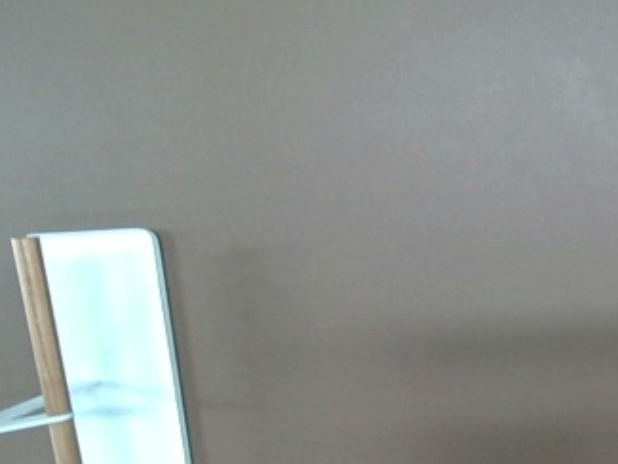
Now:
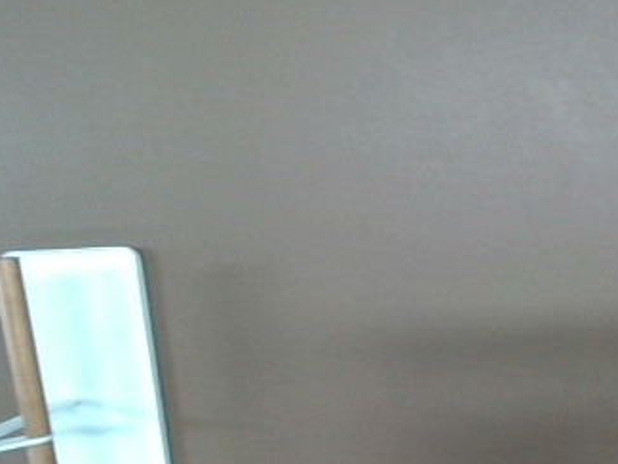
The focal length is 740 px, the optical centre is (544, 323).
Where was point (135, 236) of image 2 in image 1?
[153, 218]
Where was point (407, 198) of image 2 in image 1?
[422, 178]
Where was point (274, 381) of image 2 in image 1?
[290, 362]
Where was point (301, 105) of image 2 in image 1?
[316, 86]
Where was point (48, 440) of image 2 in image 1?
[69, 418]
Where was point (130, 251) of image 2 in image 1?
[147, 233]
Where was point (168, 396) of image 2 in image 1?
[186, 377]
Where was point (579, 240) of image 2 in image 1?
[593, 219]
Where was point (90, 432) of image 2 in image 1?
[109, 413]
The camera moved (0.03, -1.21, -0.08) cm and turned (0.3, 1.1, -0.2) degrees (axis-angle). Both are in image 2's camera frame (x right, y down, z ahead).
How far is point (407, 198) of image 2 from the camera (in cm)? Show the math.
In image 1: (422, 178)
Lens distortion: small
With the camera's turn undone = (422, 178) rotated by (-0.3, -1.1, 0.2) degrees = (408, 181)
Disparity in y = 181 - 198 = -17 px
Pixels from centre = 181 - 323 = -142 px
Depth = (focal length · move down - pixels from centre · move ahead) / disparity = (740 · (-1.21) - (-142) · (-0.08)) / (-17) = (-895.4 - 11.36) / (-17) = -906.76 / (-17) = 53.3 cm
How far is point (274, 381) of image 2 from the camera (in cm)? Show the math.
In image 1: (290, 362)
Lens distortion: small
With the camera's turn undone = (290, 362) rotated by (-0.3, -1.1, 0.2) degrees = (274, 365)
Disparity in y = 365 - 381 = -16 px
Pixels from centre = 365 - 323 = 42 px
Depth = (focal length · move down - pixels from centre · move ahead) / disparity = (740 · (-1.21) - 42 · (-0.08)) / (-16) = (-895.4 - (-3.36)) / (-16) = -892.04 / (-16) = 55.8 cm
